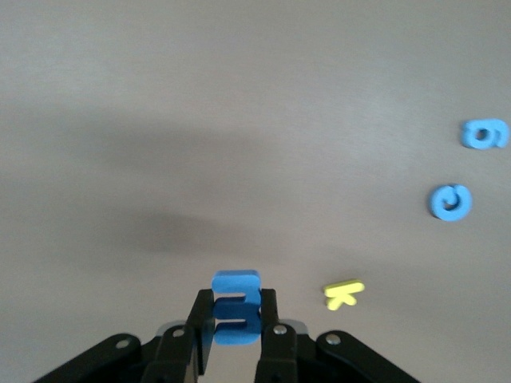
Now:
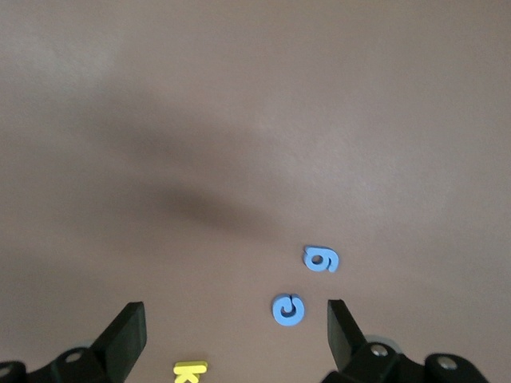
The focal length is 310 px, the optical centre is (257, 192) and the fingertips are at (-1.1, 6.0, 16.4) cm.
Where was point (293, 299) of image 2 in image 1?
[457, 188]
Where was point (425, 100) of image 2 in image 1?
out of view
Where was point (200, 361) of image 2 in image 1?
[352, 280]
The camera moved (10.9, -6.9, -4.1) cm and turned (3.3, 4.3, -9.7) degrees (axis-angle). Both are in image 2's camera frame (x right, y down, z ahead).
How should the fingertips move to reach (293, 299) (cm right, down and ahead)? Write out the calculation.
In image 1: (457, 188)
Lens distortion: small
With the camera's turn undone = (457, 188) rotated by (-3.3, -4.3, 9.7) degrees = (423, 236)
Parallax in x = 423 - 293 = 130 px
Pixels from centre = 423 - 257 = 166 px
Depth = (focal length × move right - pixels from centre × move ahead) / parallax = (310 × 10.9 - 166 × (-4.1)) / 130 = (3379 - (-680.6)) / 130 = 4059.6 / 130 = 31.2 cm
Right of the camera = (x - centre x) × depth / focal length = (293 - 257) × 31.2 / 310 = 3.6 cm
Down from the camera = (y - centre y) × depth / focal length = (299 - 192) × 31.2 / 310 = 10.8 cm
Offset = (right, down, depth) - fingertips = (3.6, 10.8, 31.2) - (-1.1, 6.0, 16.4) = (4.7, 4.8, 14.8) cm
Between the fingers? no
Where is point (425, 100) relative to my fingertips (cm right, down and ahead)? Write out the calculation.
In image 1: out of view, so can't triangulate
Depth ≈ 29.1 cm
Right of the camera ≈ 16.0 cm
Down from the camera ≈ -8.8 cm
Offset = (right, down, depth) - fingertips = (16.0, -8.8, 29.1) - (-1.1, 6.0, 16.4) = (17.1, -14.8, 12.7) cm
Between the fingers? no
